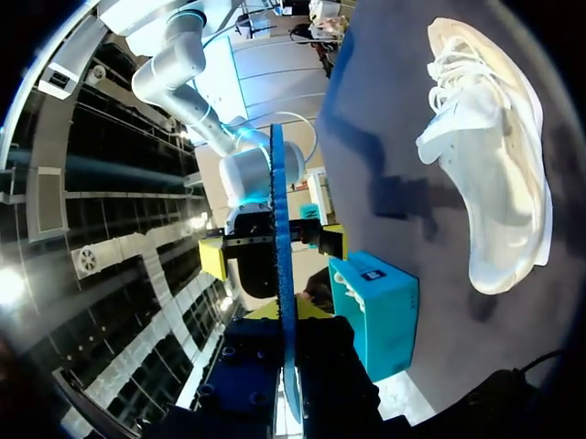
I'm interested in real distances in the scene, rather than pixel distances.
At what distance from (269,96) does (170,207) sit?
4.620m

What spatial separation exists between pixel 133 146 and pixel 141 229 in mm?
2175

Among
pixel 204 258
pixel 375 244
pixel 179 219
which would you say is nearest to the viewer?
pixel 204 258

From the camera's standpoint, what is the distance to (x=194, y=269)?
5483 mm

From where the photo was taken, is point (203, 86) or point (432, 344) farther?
point (203, 86)

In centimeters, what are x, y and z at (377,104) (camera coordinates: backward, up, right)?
(-34.3, 26.9, 19.5)

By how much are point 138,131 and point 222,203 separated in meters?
4.276

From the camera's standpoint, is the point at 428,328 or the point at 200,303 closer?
the point at 428,328

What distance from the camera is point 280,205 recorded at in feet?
0.292

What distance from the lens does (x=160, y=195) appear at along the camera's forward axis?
178.57 inches

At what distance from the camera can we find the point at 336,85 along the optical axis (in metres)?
0.507

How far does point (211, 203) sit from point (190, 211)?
442.5 cm

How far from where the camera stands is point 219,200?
218.9cm

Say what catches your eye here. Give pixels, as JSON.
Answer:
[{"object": "insole", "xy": [282, 303]}]

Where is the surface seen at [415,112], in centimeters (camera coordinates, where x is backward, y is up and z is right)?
(-24.1, 19.3, 21.4)

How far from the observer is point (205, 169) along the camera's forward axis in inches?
80.37

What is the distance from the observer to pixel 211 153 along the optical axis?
1992 millimetres

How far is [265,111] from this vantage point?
6.316 feet
